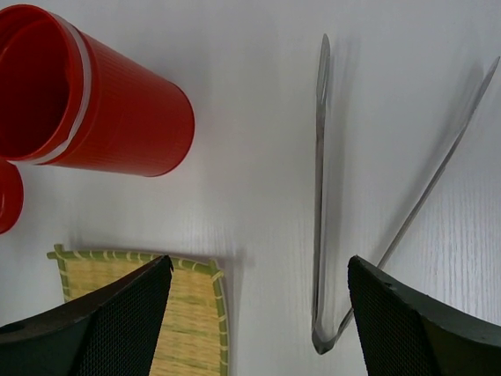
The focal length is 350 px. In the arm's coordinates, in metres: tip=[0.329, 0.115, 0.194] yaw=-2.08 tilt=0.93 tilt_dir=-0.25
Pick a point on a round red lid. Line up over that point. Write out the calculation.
Round red lid: at (3, 180)
Spot straight below the gripper: (321, 239)
Error right in the image ~ -0.391 m
Error up in the image ~ 0.063 m
Image right, in the arm's axes = (cos(yaw), sin(yaw)) = (cos(-2.08), sin(-2.08)) = (-0.487, -0.873)
Image up, in the arm's axes = (-sin(yaw), cos(yaw)) = (0.873, -0.487)
Move = error right * image right + error up * image up = -0.391 * (-0.487, -0.873) + 0.063 * (0.873, -0.487) = (0.245, 0.311) m
Goal = tip + move = (0.329, 0.115) + (0.245, 0.311) = (0.574, 0.426) m
Length of the move = sqrt(0.245**2 + 0.311**2) = 0.396 m
Lined up already (within 0.02 m)? 0.396 >= 0.02, so no
